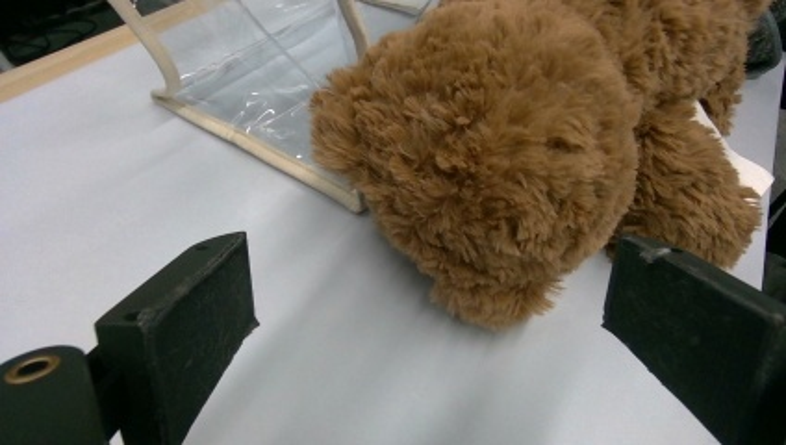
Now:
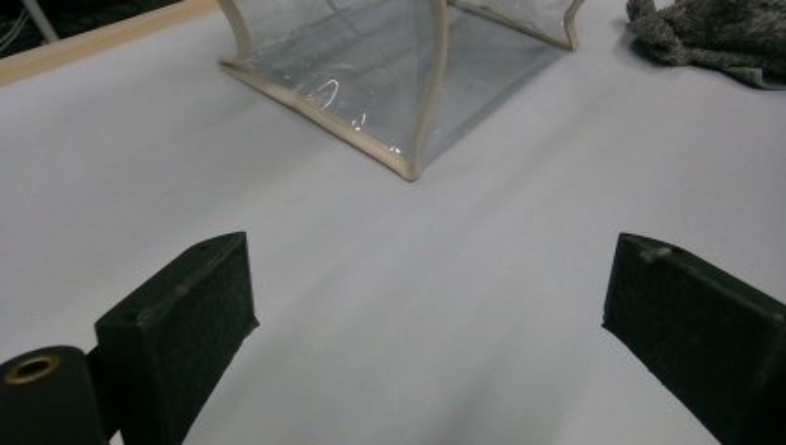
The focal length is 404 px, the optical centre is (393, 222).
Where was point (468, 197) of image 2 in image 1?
hidden
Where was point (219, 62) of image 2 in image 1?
[153, 95]
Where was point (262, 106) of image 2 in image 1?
[198, 143]
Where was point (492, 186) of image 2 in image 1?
hidden
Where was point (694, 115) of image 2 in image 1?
hidden
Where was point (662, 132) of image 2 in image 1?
hidden
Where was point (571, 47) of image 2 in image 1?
hidden
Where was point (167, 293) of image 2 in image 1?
on the gripper
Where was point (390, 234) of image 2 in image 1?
[336, 276]
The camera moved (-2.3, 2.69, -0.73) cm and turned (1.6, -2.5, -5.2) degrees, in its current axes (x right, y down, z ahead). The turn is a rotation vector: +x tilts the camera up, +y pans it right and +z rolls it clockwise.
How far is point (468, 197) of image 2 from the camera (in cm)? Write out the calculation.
In image 1: hidden, so can't triangulate
Depth by eye ~ 25.6 cm
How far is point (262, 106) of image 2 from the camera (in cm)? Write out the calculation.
In image 1: (198, 143)
Lens distortion: small
With the camera's turn undone = (198, 143) rotated by (-1.6, 2.5, 5.2) degrees = (227, 140)
Disparity in x = 227 - 262 = -35 px
Pixels from centre = 227 - 393 = -166 px
Depth = (focal length * move right - pixels from centre * move ahead) / disparity = (404 * (-2.3) - (-166) * (-0.73)) / (-35) = (-929.2 - 121.18) / (-35) = -1050.38 / (-35) = 30.0 cm
